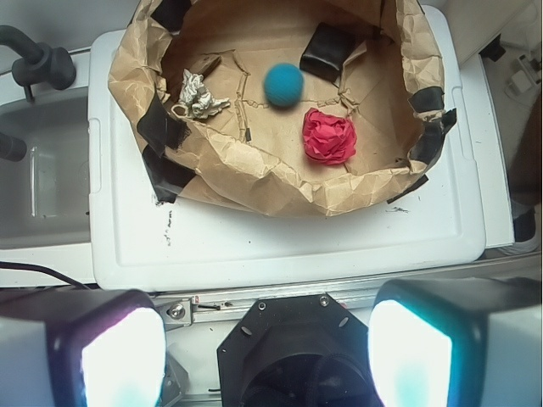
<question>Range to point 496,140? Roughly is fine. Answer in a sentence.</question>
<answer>It's about 29 cm away.</answer>
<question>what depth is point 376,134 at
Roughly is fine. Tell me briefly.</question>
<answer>Somewhere near 29 cm.</answer>
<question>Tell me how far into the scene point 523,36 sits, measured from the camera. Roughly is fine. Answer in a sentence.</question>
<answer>The camera is 30 cm from point 523,36.</answer>
